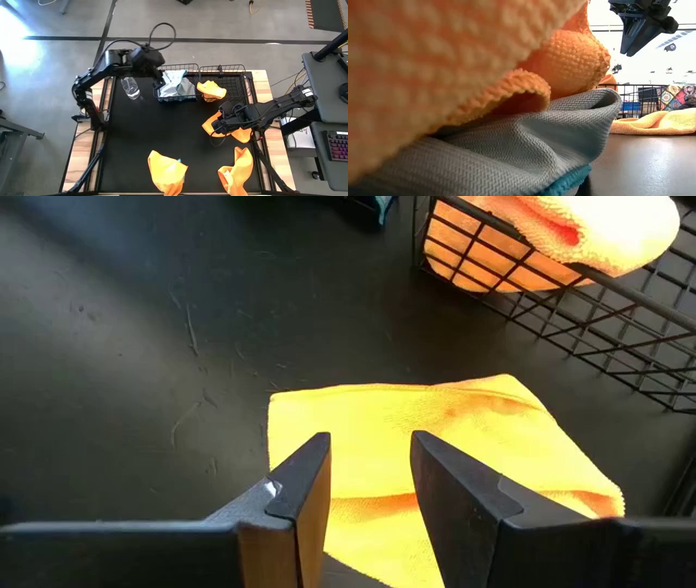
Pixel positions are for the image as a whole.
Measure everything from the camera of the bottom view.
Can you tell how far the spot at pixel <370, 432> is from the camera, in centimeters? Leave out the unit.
25
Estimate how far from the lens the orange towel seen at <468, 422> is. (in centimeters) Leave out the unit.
25
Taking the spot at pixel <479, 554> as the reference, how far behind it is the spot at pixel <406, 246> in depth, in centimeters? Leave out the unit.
24
